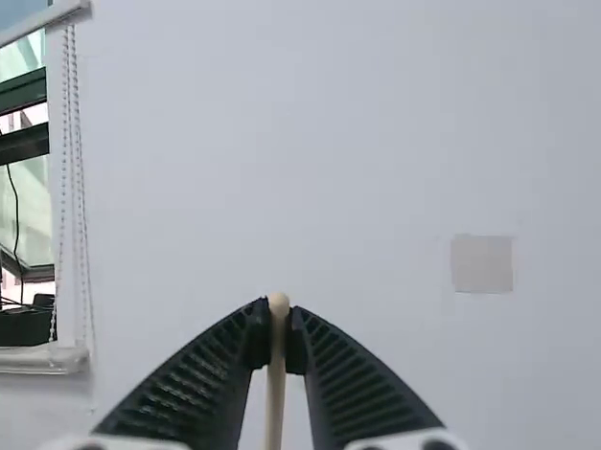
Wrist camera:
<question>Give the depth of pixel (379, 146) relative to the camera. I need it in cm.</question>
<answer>Estimated at 46.7 cm.</answer>
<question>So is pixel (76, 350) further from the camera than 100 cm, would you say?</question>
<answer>No</answer>
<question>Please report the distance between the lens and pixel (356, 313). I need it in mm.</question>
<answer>Around 474 mm.</answer>
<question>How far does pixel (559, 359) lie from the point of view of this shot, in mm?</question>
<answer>It's roughly 406 mm from the lens.</answer>
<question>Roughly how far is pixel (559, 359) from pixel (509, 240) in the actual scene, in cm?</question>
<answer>They're about 12.1 cm apart.</answer>
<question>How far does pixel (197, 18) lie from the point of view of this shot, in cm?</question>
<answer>Roughly 55.0 cm.</answer>
